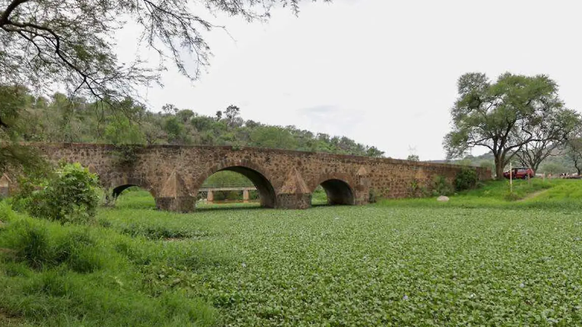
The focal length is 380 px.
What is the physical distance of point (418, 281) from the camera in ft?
14.0

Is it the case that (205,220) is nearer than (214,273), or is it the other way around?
(214,273)

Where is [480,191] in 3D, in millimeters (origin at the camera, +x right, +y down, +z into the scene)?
(12274, 1944, 24526)

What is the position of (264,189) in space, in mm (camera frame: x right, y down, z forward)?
(-1397, 1484, 20080)

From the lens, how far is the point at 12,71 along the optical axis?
5.51m

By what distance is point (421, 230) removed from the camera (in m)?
8.64

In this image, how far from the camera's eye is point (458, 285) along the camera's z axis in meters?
4.04

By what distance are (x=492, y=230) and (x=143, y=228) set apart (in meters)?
7.70

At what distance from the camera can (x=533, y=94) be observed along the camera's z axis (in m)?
25.1

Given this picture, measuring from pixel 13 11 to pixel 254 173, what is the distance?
1425 centimetres

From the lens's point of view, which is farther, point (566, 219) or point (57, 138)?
point (57, 138)

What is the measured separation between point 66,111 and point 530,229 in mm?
9078

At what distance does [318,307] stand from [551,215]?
37.6 ft

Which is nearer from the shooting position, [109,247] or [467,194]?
[109,247]

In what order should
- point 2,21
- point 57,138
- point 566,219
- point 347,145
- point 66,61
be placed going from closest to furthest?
1. point 2,21
2. point 66,61
3. point 566,219
4. point 57,138
5. point 347,145

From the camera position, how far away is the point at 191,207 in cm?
1631

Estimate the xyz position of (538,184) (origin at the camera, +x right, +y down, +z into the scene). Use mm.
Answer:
(14731, 1348, 22603)

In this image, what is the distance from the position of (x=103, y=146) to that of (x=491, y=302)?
50.6 ft

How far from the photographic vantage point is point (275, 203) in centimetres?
1890

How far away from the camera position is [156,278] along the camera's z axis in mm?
4591

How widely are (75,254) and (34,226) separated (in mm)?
1047

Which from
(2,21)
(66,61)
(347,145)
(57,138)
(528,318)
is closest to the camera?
(528,318)

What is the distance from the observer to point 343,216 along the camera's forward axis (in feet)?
44.4
